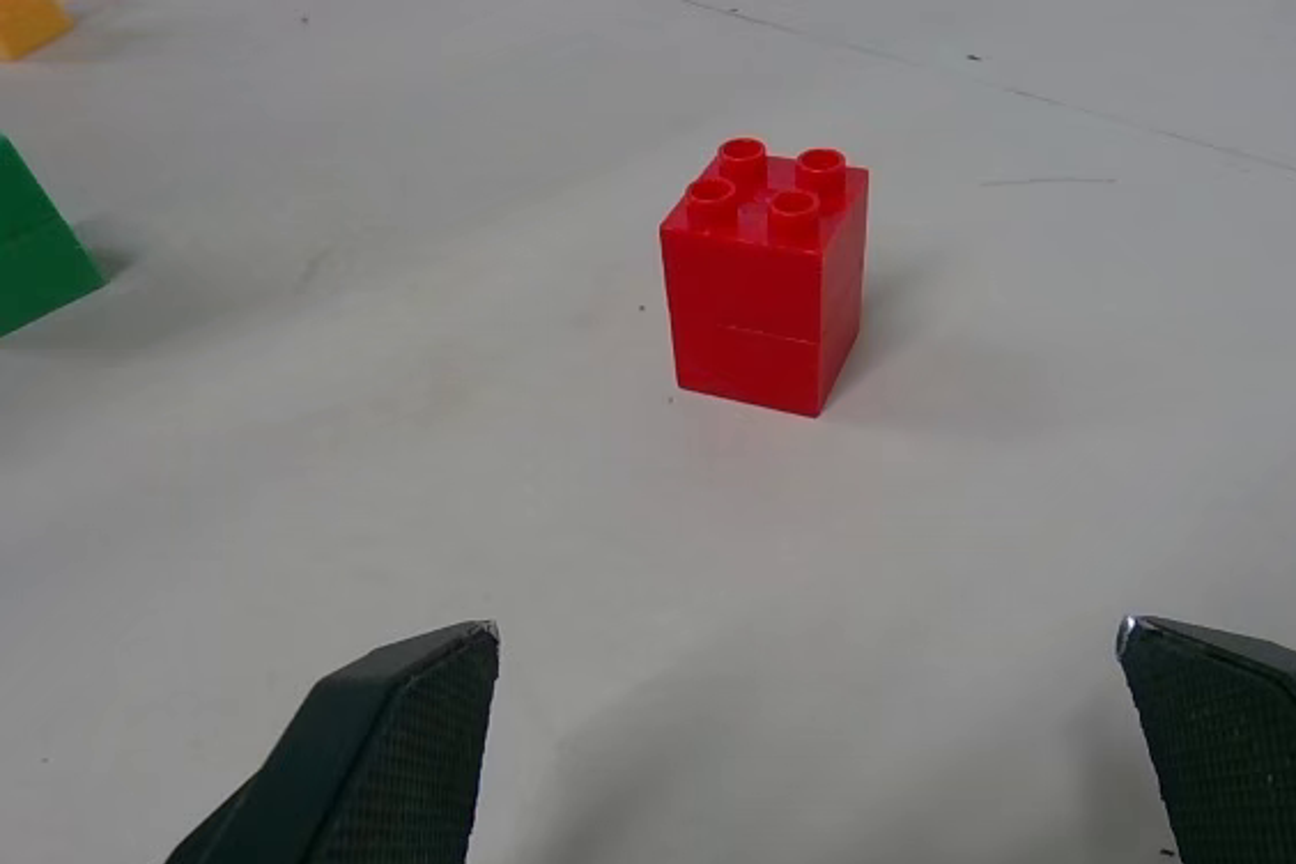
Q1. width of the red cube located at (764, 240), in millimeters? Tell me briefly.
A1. Close to 37 millimetres.

